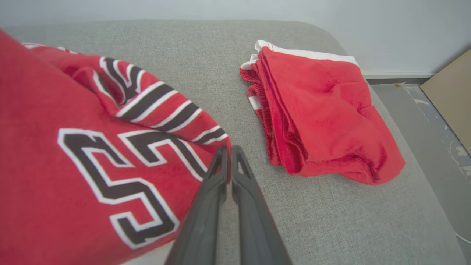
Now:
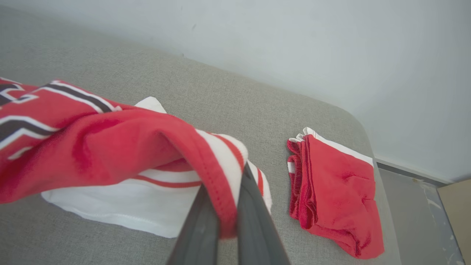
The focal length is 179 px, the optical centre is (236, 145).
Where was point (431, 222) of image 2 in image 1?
[426, 121]
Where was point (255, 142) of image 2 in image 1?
[198, 87]
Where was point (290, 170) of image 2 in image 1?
[255, 107]
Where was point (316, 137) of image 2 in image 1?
[274, 50]
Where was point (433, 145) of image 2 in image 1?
[410, 38]
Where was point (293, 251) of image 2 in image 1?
[291, 207]
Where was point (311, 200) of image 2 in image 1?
[291, 131]
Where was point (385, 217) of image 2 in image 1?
[389, 124]
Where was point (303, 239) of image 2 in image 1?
[299, 186]
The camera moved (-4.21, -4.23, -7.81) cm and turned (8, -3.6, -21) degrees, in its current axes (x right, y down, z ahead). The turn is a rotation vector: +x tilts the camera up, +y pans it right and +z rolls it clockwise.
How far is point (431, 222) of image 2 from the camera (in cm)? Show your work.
Same point in image 1: (426, 121)
Lens distortion: too large to triangulate
Depth by eye ≈ 74.1 cm
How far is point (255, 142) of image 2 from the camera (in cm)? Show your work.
Same point in image 1: (198, 87)
Lens distortion: small
Without the rotation = (198, 87) rotated by (-8, 3.6, 21) degrees = (228, 106)
Parallax in y = 106 - 142 = -36 px
Pixels from centre = 106 - 145 = -39 px
Depth = (focal length * move down - pixels from centre * move ahead) / parallax = (179 * (-4.23) - (-39) * (-7.81)) / (-36) = (-757.17 - 304.59) / (-36) = -1061.76 / (-36) = 29.5 cm
